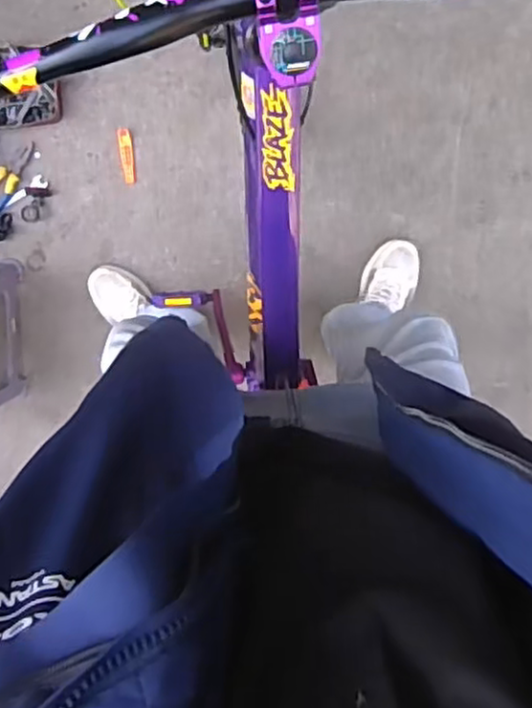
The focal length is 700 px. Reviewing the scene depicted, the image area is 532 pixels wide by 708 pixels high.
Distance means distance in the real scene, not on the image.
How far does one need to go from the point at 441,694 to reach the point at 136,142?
1221 millimetres

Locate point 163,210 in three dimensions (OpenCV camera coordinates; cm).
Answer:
(-20.7, -28.9, 136.4)

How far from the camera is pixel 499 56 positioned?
1.340m

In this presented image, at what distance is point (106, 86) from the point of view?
1.301 m

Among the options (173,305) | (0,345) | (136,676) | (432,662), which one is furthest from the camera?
(0,345)

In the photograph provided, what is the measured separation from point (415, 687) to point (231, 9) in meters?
0.384

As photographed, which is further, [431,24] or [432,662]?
[431,24]

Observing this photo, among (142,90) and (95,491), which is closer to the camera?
(95,491)

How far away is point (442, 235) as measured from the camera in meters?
1.404

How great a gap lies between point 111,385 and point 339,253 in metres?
0.956

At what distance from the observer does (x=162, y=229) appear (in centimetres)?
137.3

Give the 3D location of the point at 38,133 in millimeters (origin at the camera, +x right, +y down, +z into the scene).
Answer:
(-456, -443, 1316)

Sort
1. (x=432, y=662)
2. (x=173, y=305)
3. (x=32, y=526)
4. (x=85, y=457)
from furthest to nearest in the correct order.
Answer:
(x=173, y=305) → (x=85, y=457) → (x=32, y=526) → (x=432, y=662)

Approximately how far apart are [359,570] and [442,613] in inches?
2.06

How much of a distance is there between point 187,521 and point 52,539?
9.4 cm

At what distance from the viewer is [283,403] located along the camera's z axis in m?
0.769

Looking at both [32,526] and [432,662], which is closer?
[432,662]

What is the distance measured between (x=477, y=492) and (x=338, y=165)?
108.1 centimetres

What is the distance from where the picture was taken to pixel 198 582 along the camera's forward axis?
300mm

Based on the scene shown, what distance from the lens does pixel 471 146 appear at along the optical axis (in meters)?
1.372

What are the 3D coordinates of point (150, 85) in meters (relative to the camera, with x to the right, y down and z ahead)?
(-0.226, -0.531, 1.303)

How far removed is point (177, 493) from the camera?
34.4 centimetres

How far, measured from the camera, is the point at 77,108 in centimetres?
131.2
